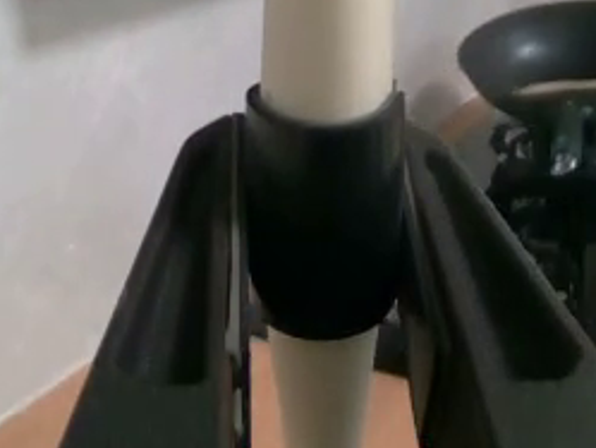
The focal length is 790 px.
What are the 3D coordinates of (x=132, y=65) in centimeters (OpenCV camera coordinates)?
(-15.2, -14.5, 70.1)

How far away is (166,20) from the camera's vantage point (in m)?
0.73

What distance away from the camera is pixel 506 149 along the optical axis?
957mm

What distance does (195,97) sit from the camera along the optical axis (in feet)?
2.54

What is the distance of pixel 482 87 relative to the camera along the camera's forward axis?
3.362 feet

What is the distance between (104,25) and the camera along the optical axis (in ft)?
2.18

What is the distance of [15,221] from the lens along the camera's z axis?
0.62 meters

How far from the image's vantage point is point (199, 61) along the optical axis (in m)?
0.77

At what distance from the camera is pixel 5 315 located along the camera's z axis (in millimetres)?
631

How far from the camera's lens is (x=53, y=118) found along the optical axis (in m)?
0.64

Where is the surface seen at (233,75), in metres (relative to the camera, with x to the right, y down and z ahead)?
(-0.069, -0.157, 0.812)
